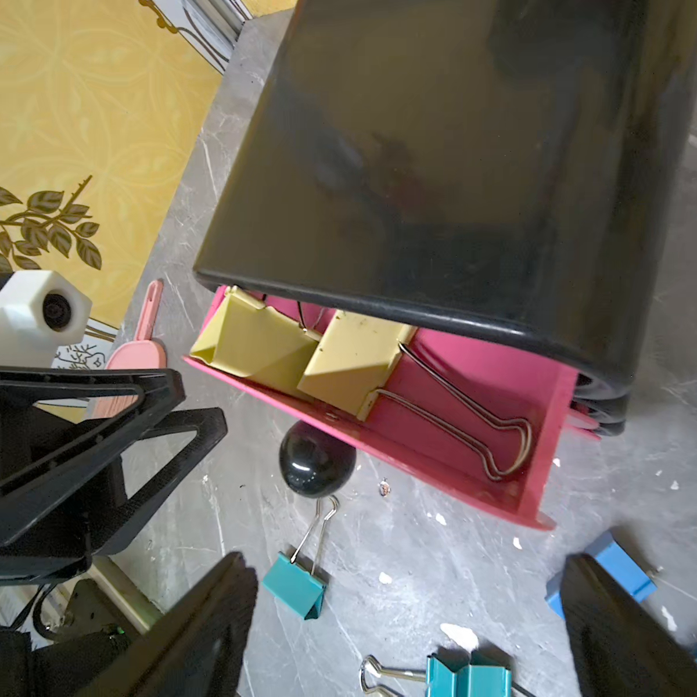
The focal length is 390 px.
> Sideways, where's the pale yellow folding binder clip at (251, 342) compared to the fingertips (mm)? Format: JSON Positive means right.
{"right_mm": -68}
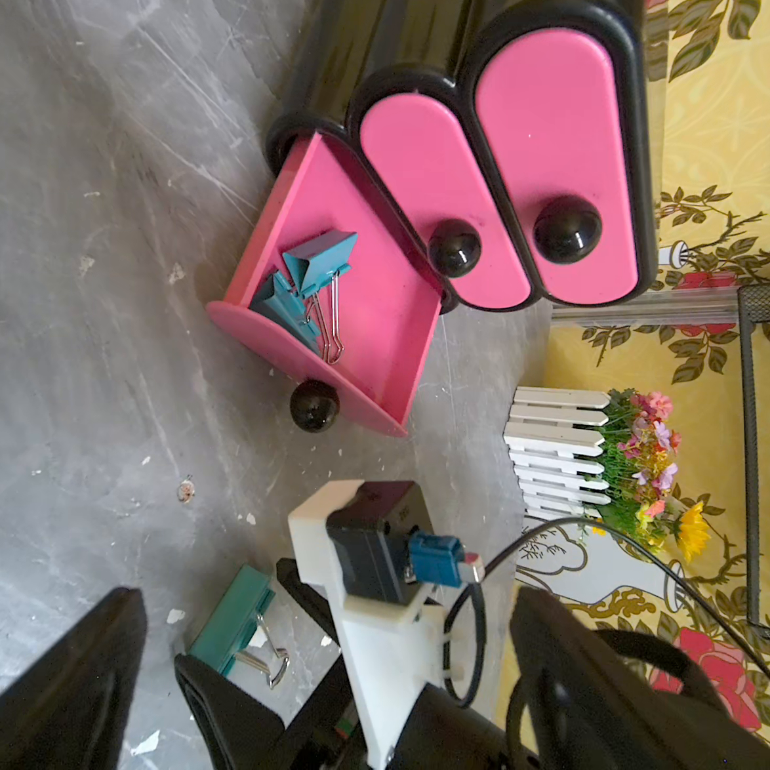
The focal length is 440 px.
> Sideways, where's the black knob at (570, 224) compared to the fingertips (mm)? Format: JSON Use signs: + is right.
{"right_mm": 120}
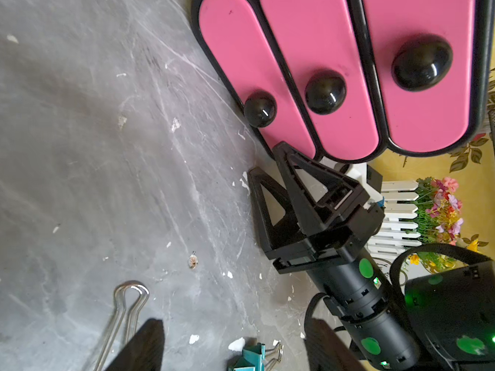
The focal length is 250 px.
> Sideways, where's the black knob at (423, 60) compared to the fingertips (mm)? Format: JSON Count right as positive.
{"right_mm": 116}
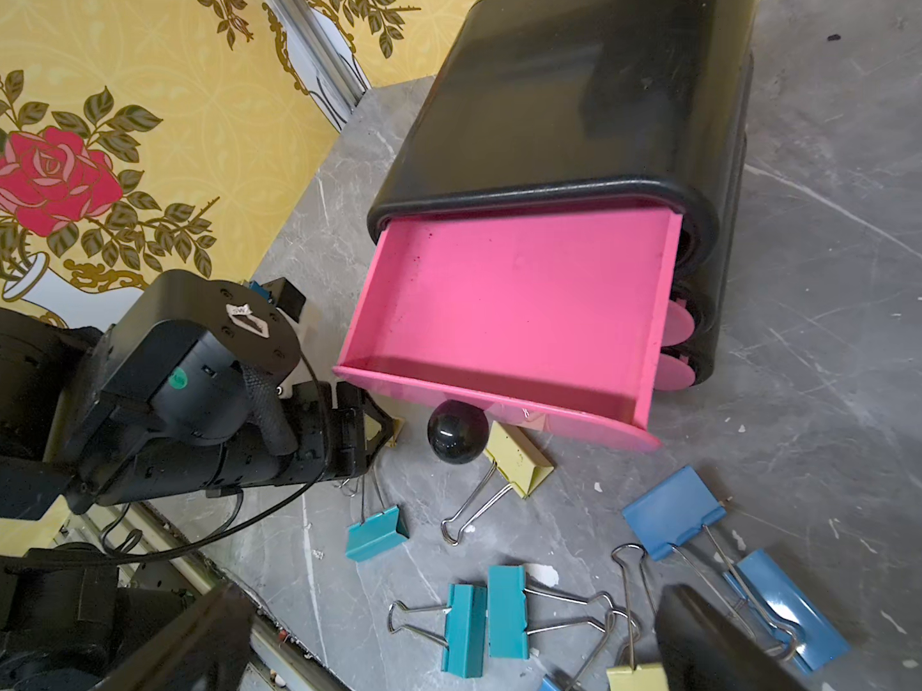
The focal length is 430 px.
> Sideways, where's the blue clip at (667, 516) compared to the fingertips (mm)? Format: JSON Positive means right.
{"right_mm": 136}
